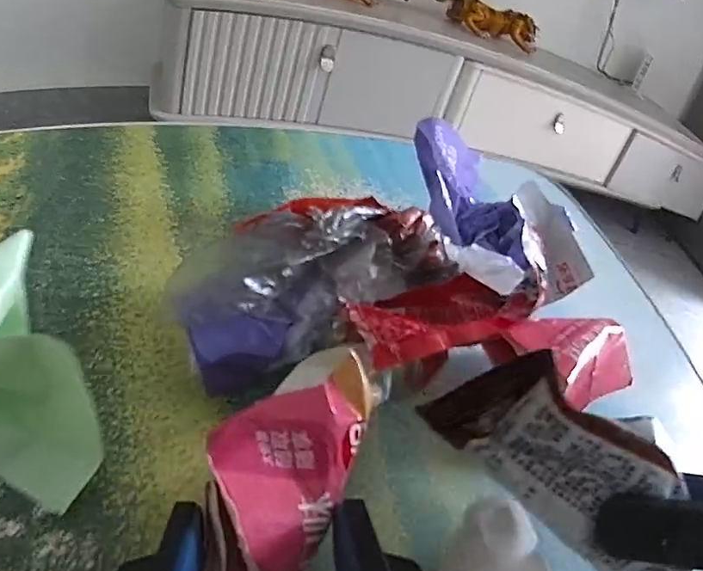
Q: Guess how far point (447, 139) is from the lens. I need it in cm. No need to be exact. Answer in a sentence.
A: From where the picture was taken, point (447, 139) is about 24 centimetres away.
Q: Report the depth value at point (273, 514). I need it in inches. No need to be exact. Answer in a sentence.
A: The depth of point (273, 514) is 4 inches.
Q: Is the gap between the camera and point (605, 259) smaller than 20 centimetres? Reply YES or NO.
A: NO
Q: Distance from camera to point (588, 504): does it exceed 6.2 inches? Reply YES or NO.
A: NO
